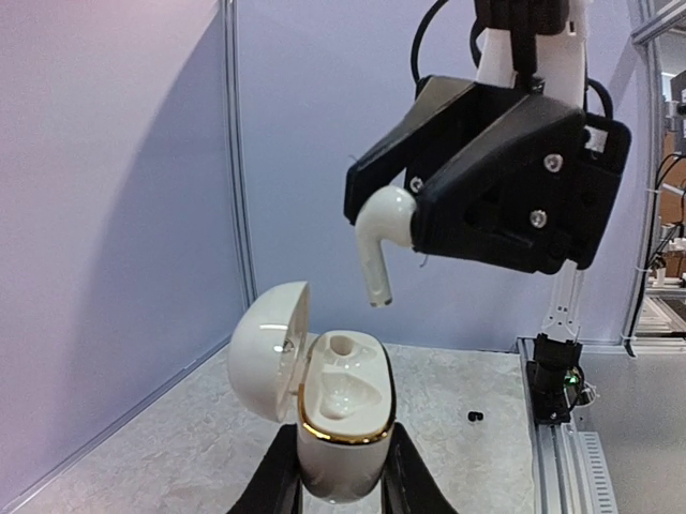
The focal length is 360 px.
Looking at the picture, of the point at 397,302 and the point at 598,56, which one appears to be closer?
the point at 598,56

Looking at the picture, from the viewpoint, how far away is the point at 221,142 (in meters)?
0.889

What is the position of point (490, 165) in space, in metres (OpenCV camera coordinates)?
(0.039, -0.023, 0.088)

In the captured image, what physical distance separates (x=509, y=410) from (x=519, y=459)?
12.5 centimetres

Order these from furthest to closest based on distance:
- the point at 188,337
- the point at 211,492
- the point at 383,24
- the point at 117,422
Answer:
the point at 188,337 > the point at 383,24 > the point at 117,422 > the point at 211,492

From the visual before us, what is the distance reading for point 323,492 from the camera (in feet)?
0.244

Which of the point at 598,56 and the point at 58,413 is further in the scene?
the point at 598,56

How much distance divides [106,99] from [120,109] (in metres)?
0.040

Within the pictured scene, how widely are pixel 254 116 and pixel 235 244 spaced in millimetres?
351

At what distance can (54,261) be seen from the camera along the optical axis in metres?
0.477

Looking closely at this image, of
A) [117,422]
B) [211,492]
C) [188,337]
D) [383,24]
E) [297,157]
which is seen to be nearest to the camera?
[211,492]

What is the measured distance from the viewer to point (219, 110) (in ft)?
2.849

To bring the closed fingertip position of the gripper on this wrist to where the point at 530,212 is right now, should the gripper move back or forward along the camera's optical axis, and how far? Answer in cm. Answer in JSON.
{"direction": "forward", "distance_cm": 2.6}

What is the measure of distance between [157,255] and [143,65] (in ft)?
1.325

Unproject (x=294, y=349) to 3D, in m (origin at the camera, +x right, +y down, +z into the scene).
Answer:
(-0.011, 0.024, 0.088)

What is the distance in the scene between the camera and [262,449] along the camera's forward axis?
1.738 feet

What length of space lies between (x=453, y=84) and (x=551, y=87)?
43 mm

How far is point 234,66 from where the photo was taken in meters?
0.868

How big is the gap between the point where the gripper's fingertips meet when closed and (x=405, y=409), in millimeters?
584

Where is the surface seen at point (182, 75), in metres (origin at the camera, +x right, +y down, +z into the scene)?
(-0.363, -0.409, 0.725)

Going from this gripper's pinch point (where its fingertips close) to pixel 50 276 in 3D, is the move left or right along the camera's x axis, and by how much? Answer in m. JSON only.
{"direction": "left", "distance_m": 0.476}

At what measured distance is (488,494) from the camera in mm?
406

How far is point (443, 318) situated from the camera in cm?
86.0

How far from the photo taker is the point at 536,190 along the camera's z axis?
11.4 centimetres

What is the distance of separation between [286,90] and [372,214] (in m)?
0.862

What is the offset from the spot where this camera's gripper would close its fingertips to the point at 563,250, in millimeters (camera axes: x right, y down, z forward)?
(88, -53, 34)

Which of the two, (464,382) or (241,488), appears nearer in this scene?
(241,488)
